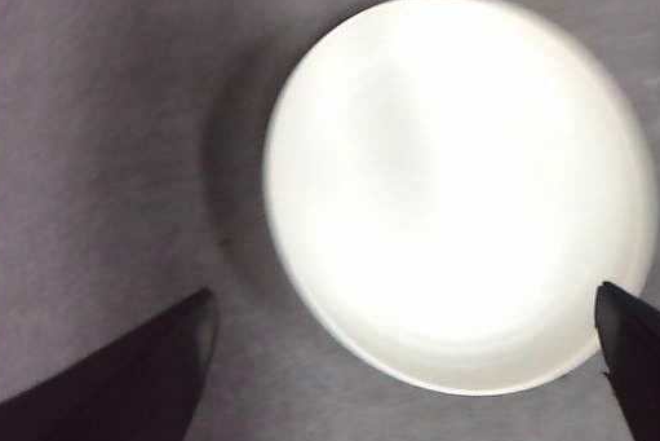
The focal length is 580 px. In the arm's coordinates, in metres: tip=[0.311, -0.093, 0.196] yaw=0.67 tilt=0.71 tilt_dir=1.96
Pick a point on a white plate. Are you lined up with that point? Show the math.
White plate: pixel (457, 189)
Where the gripper would land if it went straight down: (333, 331)
Error right in the image: about 0.067 m
Error up in the image: about 0.075 m
Image right, in the arm's axes = (cos(yaw), sin(yaw)) = (cos(0.67), sin(0.67)) = (0.784, 0.621)
Image up, in the arm's axes = (-sin(yaw), cos(yaw)) = (-0.621, 0.784)
Move = error right * image right + error up * image up = 0.067 * (0.784, 0.621) + 0.075 * (-0.621, 0.784) = (0.006, 0.100) m
Goal = tip + move = (0.311, -0.093) + (0.006, 0.100) = (0.317, 0.007) m
Length of the move = sqrt(0.006^2 + 0.100^2) = 0.100 m
Lined up (within 0.02 m)? 0.100 >= 0.02, so no
